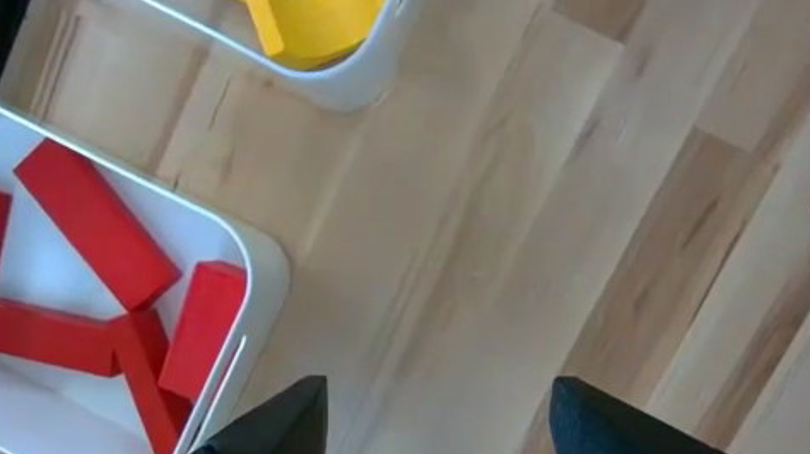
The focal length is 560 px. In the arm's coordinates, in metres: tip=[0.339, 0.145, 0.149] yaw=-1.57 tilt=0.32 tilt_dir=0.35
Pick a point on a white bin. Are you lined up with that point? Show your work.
White bin: at (50, 413)
Going straight down, the gripper lands at: (457, 332)
Gap right in the image ≈ -0.200 m
Gap up in the image ≈ -0.041 m
Image right, in the arm's axes = (cos(yaw), sin(yaw)) = (cos(-1.57), sin(-1.57)) = (0.001, -1.000)
Image up, in the arm's axes = (-sin(yaw), cos(yaw)) = (1.000, 0.001)
Move = gap right * image right + gap up * image up = -0.200 * (0.001, -1.000) + (-0.041) * (1.000, 0.001) = (-0.041, 0.200) m
New position = tip + move = (0.339, 0.145) + (-0.041, 0.200) = (0.298, 0.345) m
Length of the move = sqrt((-0.041)^2 + 0.200^2) = 0.204 m
Lined up (within 0.02 m)? 0.204 >= 0.02, so no
